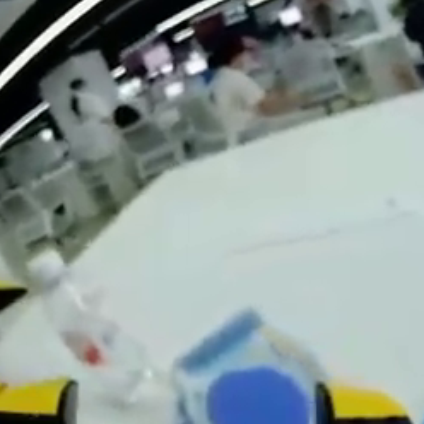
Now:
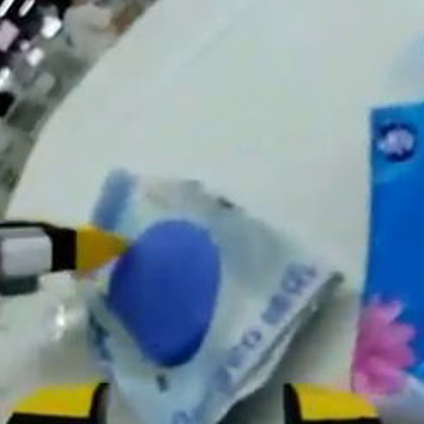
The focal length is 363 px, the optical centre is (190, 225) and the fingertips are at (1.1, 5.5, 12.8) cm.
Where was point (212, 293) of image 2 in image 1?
out of view
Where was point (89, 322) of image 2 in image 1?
[179, 409]
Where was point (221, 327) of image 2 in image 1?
out of view
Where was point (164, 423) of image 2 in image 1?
out of view
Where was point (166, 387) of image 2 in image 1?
out of view
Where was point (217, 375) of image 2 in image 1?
out of view
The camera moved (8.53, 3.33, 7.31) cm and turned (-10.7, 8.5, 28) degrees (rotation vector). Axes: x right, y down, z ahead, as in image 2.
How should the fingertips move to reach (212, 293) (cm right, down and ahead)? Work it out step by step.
In image 1: out of view, so can't triangulate
Estimated depth ≈ 17.7 cm
Right of the camera = (x - centre x) · depth / focal length = (212 - 190) · 17.7 / 363 = 1.1 cm
Down from the camera = (y - centre y) · depth / focal length = (293 - 225) · 17.7 / 363 = 3.3 cm
Offset = (right, down, depth) - fingertips = (1.1, 3.3, 17.7) - (1.1, 5.5, 12.8) = (0.0, -2.2, 4.9) cm
Between the fingers? no
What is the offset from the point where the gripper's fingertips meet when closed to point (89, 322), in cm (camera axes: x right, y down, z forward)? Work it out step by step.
In image 1: (179, 409)
Lens distortion: too large to triangulate
Estimated depth ≈ 25.8 cm
Right of the camera ≈ -7.6 cm
Down from the camera ≈ 7.3 cm
Offset = (right, down, depth) - fingertips = (-7.6, 7.3, 25.8) - (1.1, 5.5, 12.8) = (-8.7, 1.8, 13.0) cm
Between the fingers? no
